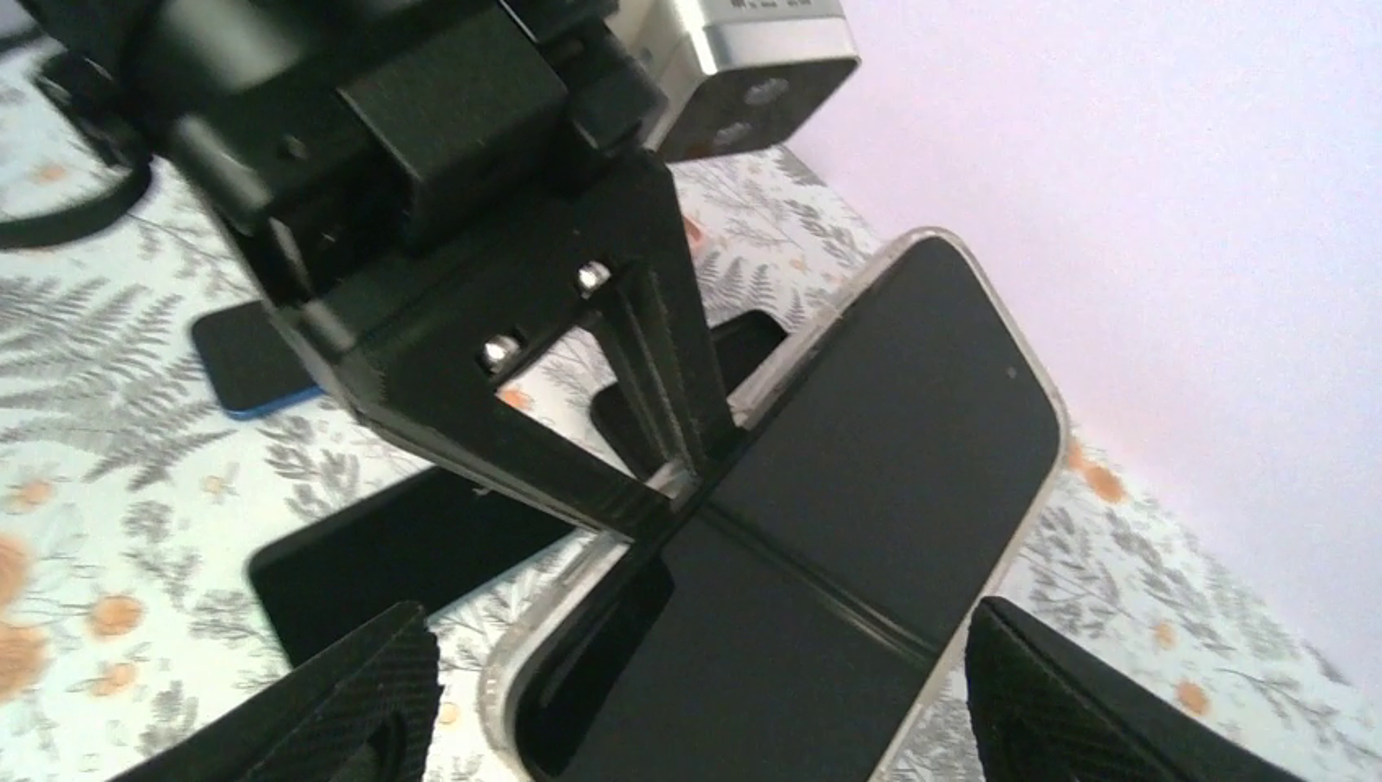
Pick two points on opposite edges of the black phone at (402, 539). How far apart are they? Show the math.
True span ~ 6.6 cm
Edges: (380, 493), (437, 610)
Apparent span = sqrt((437 - 380)**2 + (610 - 493)**2) = 130 px
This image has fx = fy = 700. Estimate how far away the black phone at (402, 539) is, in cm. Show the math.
Distance = focal length * true span / apparent span = 700 * 6.6 / 130 = 35.5 cm
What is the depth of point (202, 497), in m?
0.33
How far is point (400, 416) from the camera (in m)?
0.11
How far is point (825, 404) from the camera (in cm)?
14.3
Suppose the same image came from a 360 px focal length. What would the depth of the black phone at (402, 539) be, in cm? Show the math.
Distance = focal length * true span / apparent span = 360 * 6.6 / 130 = 18.3 cm
